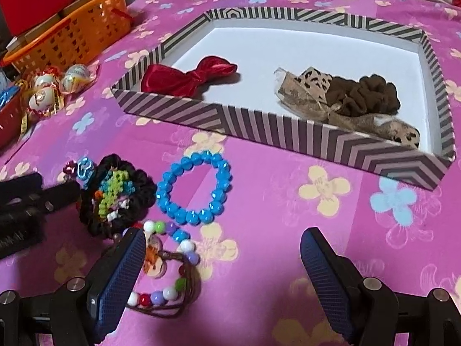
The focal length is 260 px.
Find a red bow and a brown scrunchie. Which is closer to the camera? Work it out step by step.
Red bow: pixel (162, 79), depth ≈ 26.2 cm
Brown scrunchie: pixel (371, 94), depth ≈ 17.9 cm
Comparison: 17.9 < 26.2
Answer: brown scrunchie
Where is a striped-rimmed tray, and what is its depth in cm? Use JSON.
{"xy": [355, 149], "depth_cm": 15.7}
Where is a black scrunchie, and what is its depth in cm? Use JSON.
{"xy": [143, 199], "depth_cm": 19.2}
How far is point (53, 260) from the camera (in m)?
0.18
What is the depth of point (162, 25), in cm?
48.6
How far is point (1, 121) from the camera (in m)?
0.31
